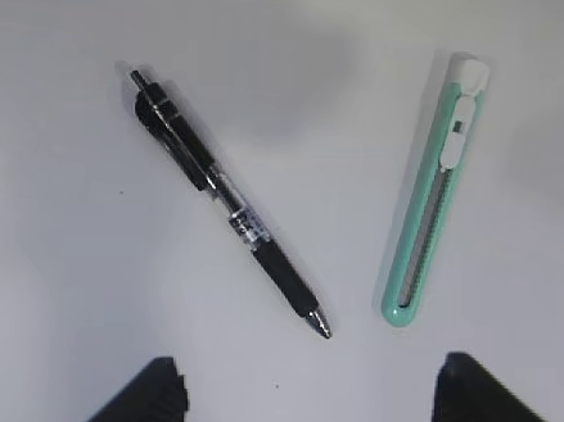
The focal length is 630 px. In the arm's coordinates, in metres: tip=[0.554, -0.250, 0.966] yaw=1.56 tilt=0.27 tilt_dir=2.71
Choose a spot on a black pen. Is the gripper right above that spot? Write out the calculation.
Black pen: at (157, 112)
Where the gripper would land: (257, 231)
Gap right in the image ~ -0.043 m
Gap up in the image ~ 0.052 m
Image right, in the arm's axes = (cos(yaw), sin(yaw)) = (cos(1.56), sin(1.56)) = (0.011, 1.000)
Image up, in the arm's axes = (-sin(yaw), cos(yaw)) = (-1.000, 0.011)
Move = gap right * image right + gap up * image up = -0.043 * (0.011, 1.000) + 0.052 * (-1.000, 0.011) = (-0.052, -0.042) m
Target = tip + move = (0.554, -0.250) + (-0.052, -0.042) = (0.502, -0.292) m
Length of the move = sqrt((-0.052)**2 + (-0.042)**2) = 0.067 m
Lined up (within 0.02 m)? 0.067 >= 0.02, so no
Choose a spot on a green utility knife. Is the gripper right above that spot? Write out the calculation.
Green utility knife: at (468, 73)
Where the gripper would land: (257, 231)
Gap right in the image ~ 0.096 m
Gap up in the image ~ 0.070 m
Image right, in the arm's axes = (cos(yaw), sin(yaw)) = (cos(1.56), sin(1.56)) = (0.011, 1.000)
Image up, in the arm's axes = (-sin(yaw), cos(yaw)) = (-1.000, 0.011)
Move = gap right * image right + gap up * image up = 0.096 * (0.011, 1.000) + 0.070 * (-1.000, 0.011) = (-0.069, 0.097) m
Target = tip + move = (0.554, -0.250) + (-0.069, 0.097) = (0.485, -0.153) m
Length of the move = sqrt((-0.069)**2 + 0.097**2) = 0.119 m
Lined up (within 0.02 m)? 0.119 >= 0.02, so no
